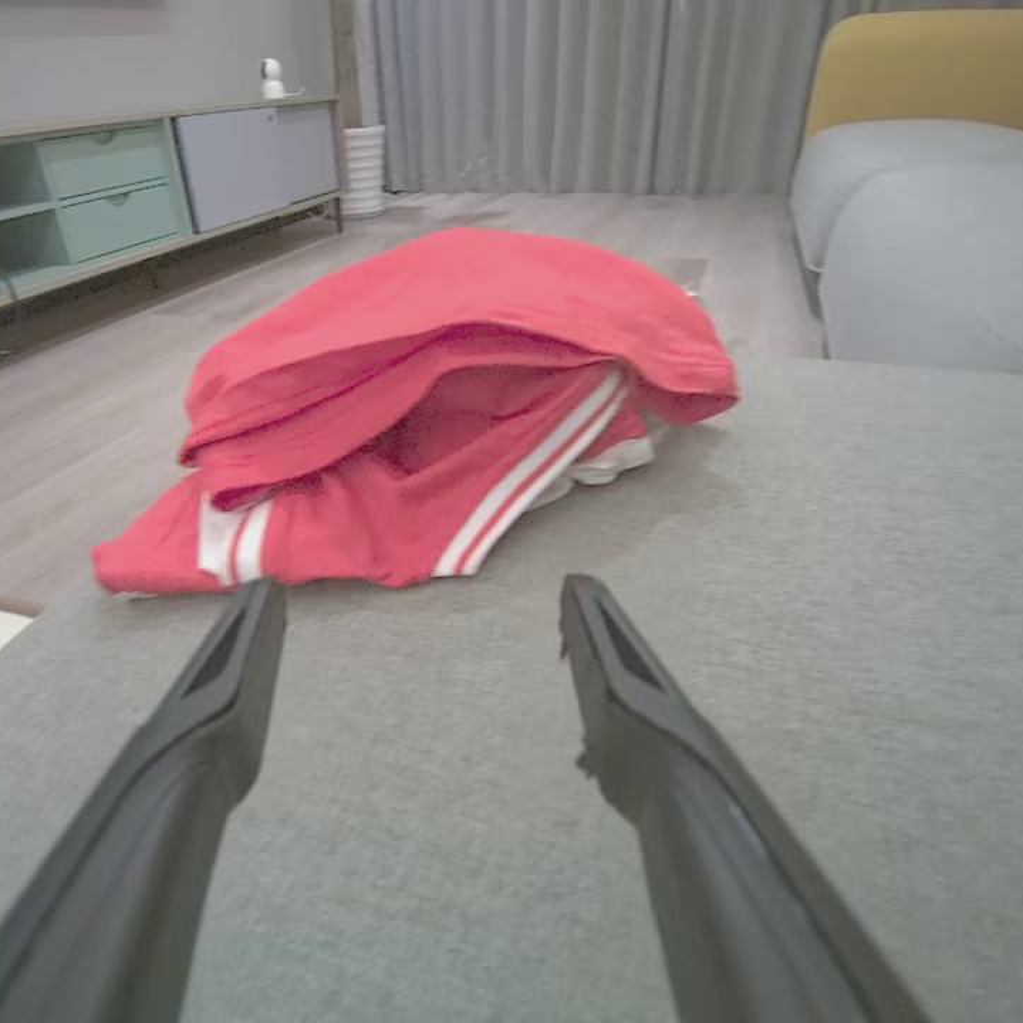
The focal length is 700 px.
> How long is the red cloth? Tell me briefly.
Roughly 9.5 inches.
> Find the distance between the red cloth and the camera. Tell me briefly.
It's about 9.8 inches away.
